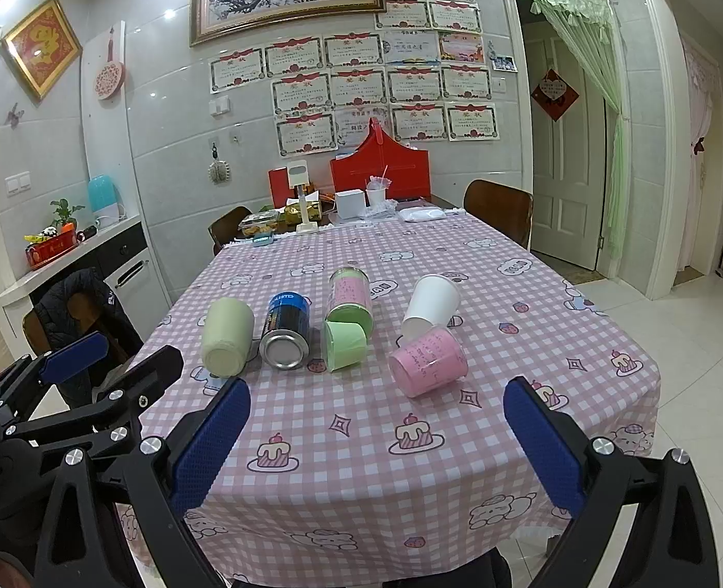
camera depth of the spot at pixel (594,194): 180 centimetres.
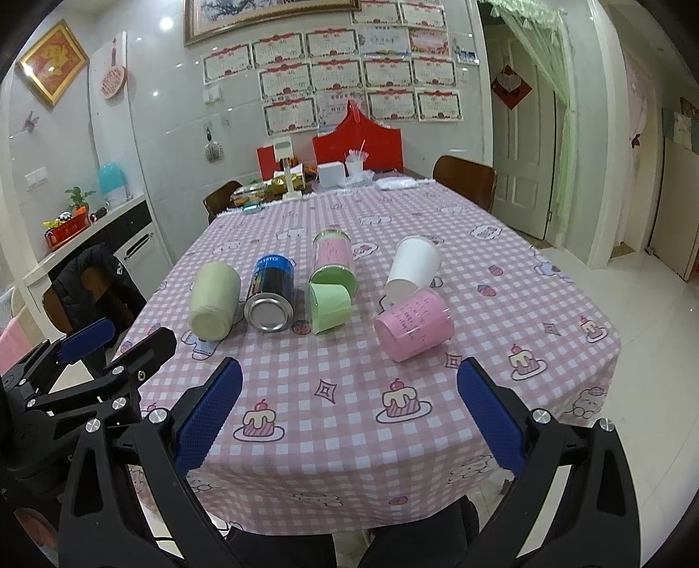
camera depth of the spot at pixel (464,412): 22 centimetres.
